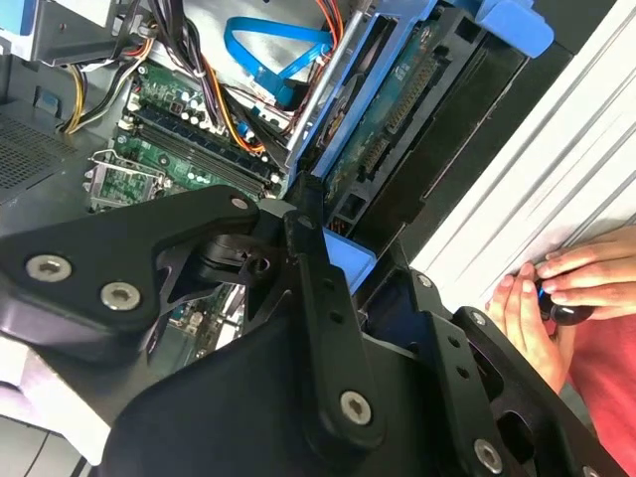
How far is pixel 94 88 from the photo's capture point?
0.369 metres

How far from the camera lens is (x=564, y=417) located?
9.3 centimetres

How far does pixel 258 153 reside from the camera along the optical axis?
378 millimetres

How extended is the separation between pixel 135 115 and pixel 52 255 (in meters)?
0.336

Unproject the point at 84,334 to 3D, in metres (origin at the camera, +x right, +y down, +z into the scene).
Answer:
(-0.037, 0.016, 0.062)

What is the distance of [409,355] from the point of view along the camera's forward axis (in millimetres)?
95

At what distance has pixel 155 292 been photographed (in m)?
0.072

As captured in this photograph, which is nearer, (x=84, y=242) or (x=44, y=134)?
(x=84, y=242)

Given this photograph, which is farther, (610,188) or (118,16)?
(610,188)

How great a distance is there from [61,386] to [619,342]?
679 mm

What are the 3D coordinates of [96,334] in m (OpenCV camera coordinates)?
(-0.035, 0.016, 0.062)

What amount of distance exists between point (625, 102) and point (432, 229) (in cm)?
28.2

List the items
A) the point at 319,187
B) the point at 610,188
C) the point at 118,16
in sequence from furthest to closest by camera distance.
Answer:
the point at 610,188 → the point at 118,16 → the point at 319,187

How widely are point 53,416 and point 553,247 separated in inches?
19.55

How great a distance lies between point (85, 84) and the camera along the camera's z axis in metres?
0.341

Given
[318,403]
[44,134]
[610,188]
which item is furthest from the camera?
[610,188]

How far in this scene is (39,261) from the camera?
0.066 meters

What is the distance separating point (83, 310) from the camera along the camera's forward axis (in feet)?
0.205

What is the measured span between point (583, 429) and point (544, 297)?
399 millimetres

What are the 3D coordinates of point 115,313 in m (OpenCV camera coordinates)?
(-0.033, 0.013, 0.065)

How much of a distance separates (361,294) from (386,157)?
4.9 cm

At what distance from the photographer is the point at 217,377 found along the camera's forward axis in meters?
0.067

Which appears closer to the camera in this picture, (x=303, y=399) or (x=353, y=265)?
(x=303, y=399)
